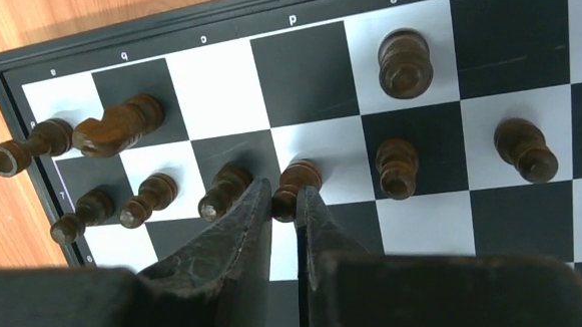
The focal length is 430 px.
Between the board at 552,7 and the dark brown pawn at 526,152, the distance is 5 cm.
